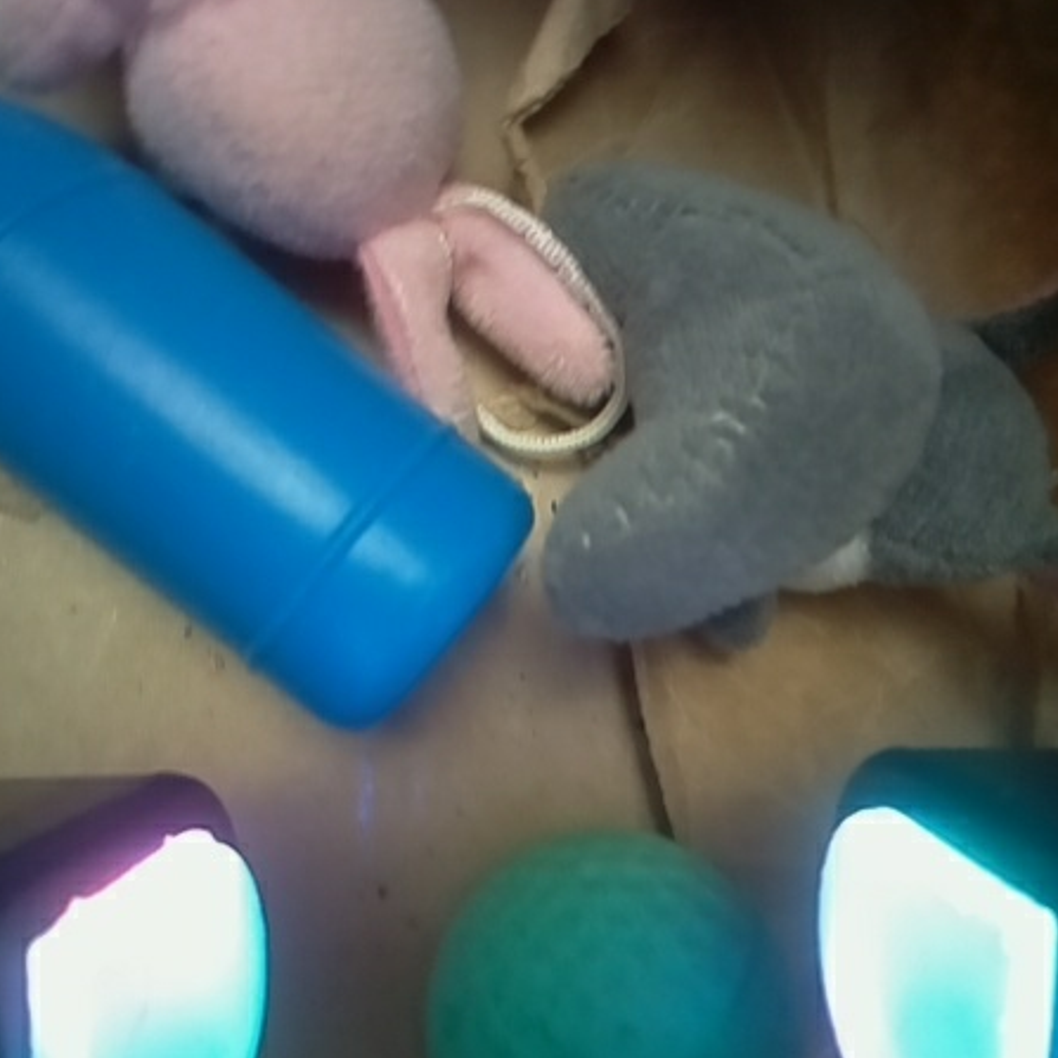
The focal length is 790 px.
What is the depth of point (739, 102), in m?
0.116
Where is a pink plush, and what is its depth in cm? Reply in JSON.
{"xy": [289, 91], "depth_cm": 7.2}
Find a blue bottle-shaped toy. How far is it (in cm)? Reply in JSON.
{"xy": [147, 375], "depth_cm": 6.8}
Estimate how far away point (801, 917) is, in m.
0.101
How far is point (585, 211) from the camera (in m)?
0.087
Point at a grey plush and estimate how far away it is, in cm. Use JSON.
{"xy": [786, 446], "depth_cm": 6.8}
